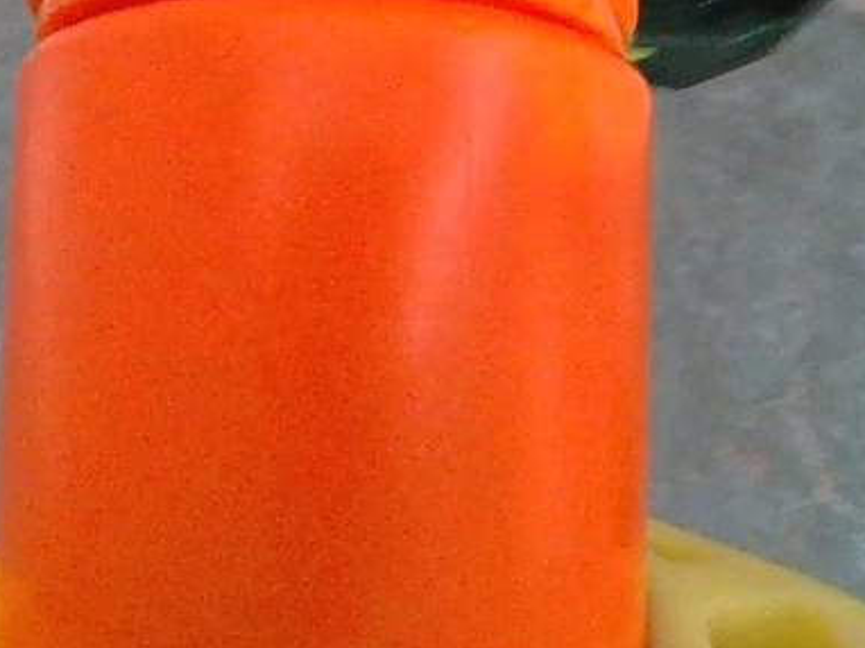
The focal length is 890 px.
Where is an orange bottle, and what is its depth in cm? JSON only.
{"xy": [320, 499], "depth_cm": 5.6}
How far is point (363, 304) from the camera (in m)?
0.06
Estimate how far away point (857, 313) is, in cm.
37.9
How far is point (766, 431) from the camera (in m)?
0.34
